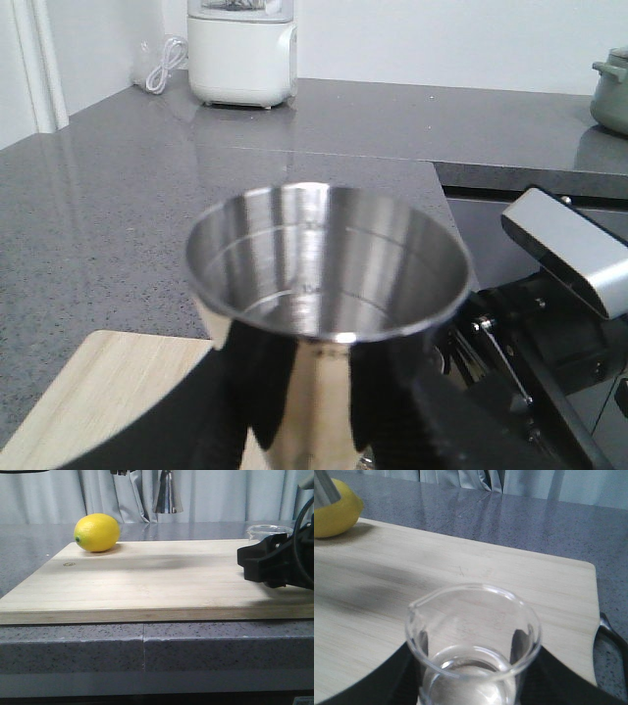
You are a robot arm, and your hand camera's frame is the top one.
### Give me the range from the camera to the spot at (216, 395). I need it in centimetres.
7.6

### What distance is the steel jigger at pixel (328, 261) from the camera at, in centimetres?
11.9

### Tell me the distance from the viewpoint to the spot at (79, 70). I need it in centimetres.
81.5

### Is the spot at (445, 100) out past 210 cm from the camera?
No.

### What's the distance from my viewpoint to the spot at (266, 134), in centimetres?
78.9

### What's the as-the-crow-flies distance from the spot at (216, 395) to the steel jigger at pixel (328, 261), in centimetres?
5.0

